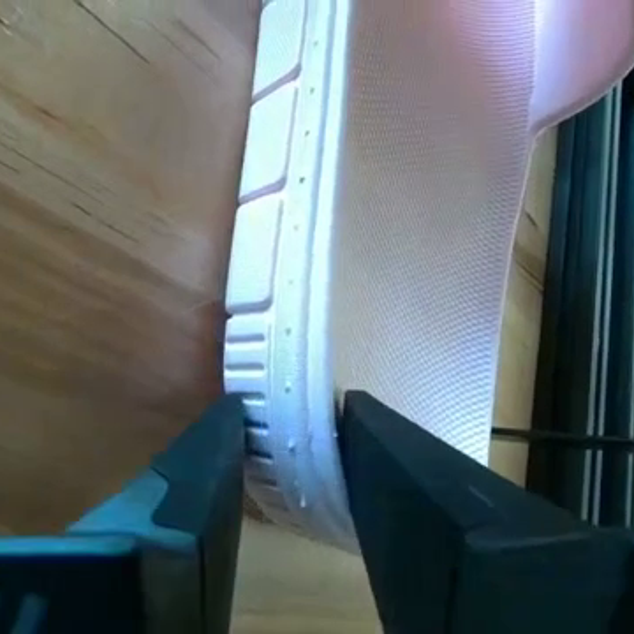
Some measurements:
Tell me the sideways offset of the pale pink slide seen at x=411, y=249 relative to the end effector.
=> Right 3.4 cm.
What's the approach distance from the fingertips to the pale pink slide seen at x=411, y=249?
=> 5.3 cm.
